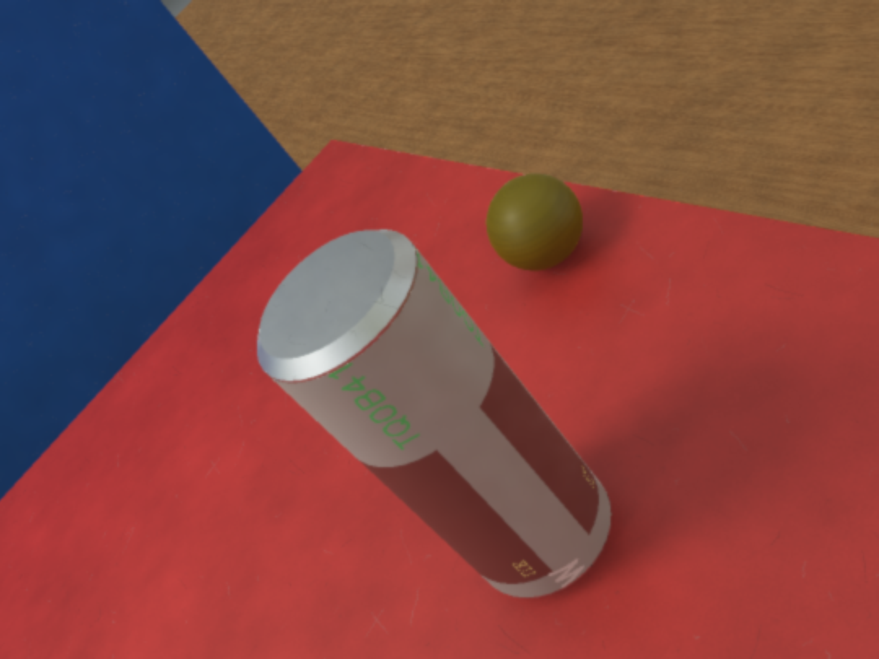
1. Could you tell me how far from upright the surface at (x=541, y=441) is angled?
~0°
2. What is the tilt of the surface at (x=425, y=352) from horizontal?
~90°
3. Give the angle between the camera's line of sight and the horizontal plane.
~36°
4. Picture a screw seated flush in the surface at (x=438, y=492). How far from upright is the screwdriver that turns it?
~90°
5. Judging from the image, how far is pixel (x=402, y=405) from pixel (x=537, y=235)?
~0.173 metres
